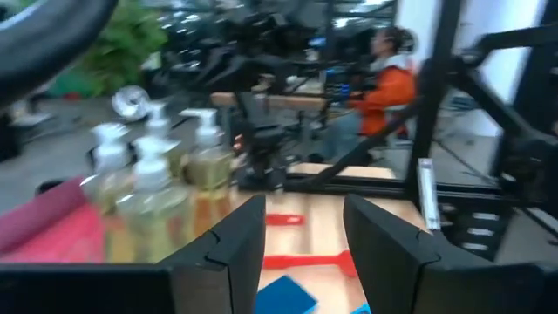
camera to point (402, 221) distance pls
About 8.1 cm.

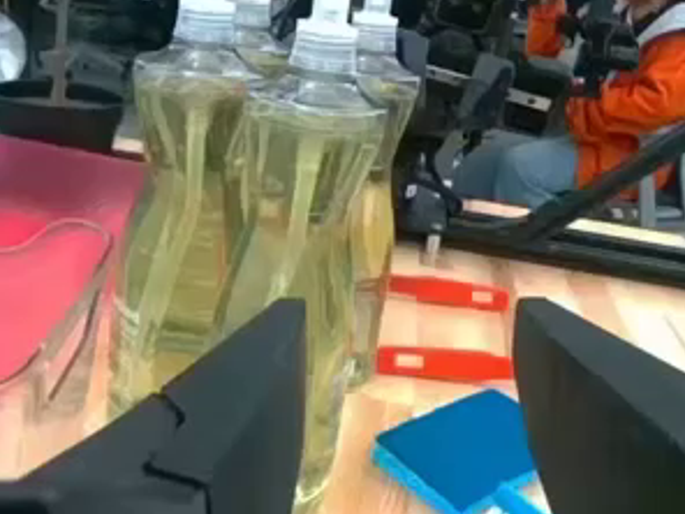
camera to point (510, 401) distance pls
About 46.1 cm.

